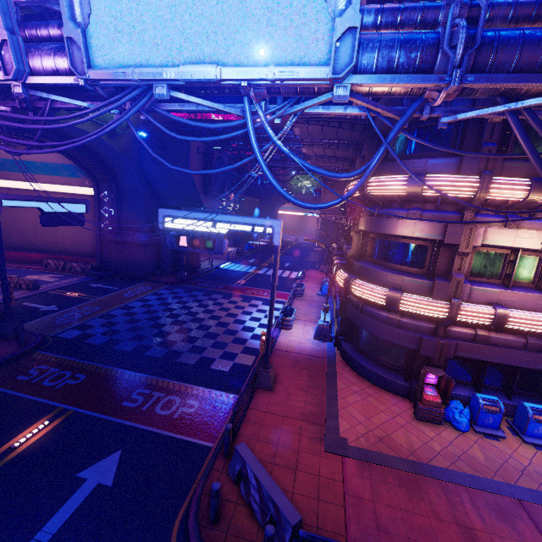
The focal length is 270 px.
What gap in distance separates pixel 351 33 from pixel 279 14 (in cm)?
165

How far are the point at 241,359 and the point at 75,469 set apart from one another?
7.75 meters

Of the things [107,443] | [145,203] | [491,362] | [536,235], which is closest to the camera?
[107,443]

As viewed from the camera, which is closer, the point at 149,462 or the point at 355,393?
the point at 149,462

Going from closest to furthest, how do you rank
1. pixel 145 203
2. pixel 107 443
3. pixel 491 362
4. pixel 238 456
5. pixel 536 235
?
pixel 238 456 → pixel 107 443 → pixel 536 235 → pixel 491 362 → pixel 145 203

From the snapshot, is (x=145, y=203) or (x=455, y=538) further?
(x=145, y=203)

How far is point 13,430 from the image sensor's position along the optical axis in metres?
8.88

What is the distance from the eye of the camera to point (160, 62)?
683 cm

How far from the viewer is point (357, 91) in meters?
7.31

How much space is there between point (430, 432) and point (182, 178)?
25264mm

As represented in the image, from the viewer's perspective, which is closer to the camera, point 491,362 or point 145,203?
point 491,362

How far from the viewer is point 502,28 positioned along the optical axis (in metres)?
6.29

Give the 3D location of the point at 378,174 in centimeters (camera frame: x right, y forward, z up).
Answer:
(489, 1228, 439)

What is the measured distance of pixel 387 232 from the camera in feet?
38.9

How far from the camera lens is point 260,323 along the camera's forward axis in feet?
63.0

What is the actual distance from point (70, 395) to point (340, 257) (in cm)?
1728

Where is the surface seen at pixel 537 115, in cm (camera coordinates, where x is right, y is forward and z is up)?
(685, 696, 399)

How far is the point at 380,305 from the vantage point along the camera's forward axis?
489 inches

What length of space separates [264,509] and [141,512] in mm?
3161

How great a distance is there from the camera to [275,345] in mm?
15695

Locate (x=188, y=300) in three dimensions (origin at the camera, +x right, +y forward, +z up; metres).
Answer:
(-6.85, 22.48, -2.42)

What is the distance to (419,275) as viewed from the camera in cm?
1139

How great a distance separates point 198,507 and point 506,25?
1436 cm
